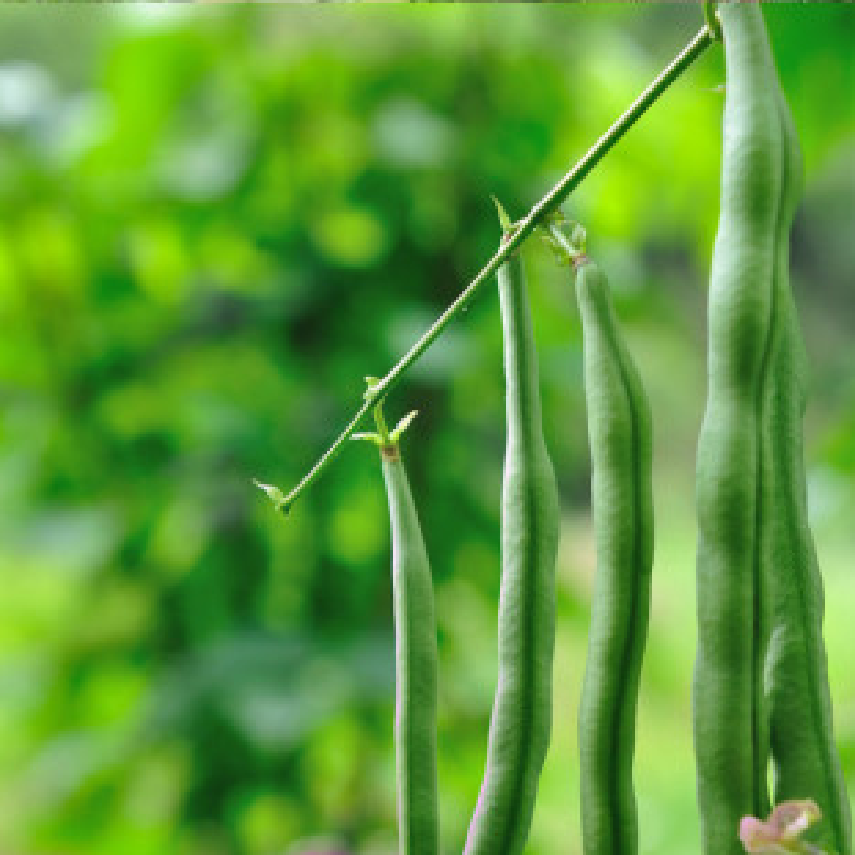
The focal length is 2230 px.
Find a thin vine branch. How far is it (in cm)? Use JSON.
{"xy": [509, 248], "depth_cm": 40.1}
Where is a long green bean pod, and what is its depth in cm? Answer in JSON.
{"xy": [512, 647], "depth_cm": 41.5}
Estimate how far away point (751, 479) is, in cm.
39.7
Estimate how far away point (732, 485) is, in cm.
39.6
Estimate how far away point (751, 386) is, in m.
0.40
